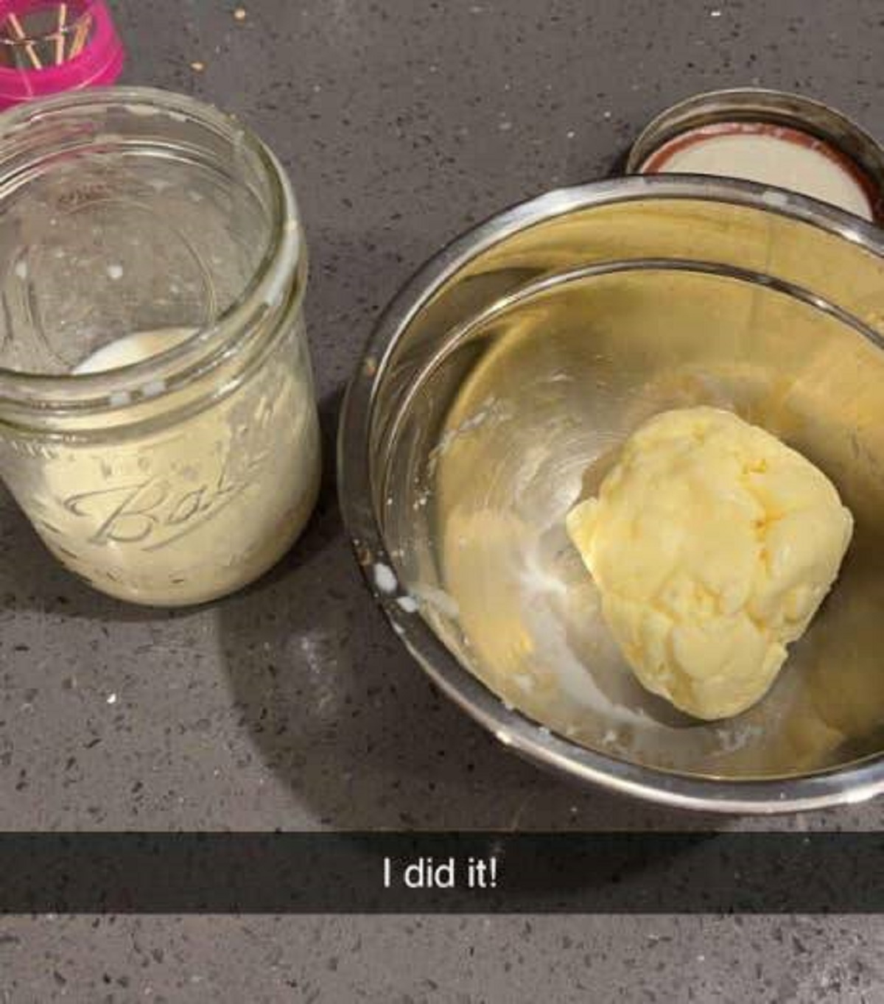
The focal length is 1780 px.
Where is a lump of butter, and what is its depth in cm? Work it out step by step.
Location: (711, 555)
Endpoints: (705, 718), (711, 408)
Size in the image = √((711 − 705)² + (718 − 408)²) = 310 px
True size ≈ 8.9 cm
Depth = focal length × true size ÷ size in the image = 1780 × 8.9 ÷ 310 = 51.1 cm
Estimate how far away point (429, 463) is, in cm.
53.3
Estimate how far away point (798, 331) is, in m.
0.54
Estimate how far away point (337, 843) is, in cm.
50.8
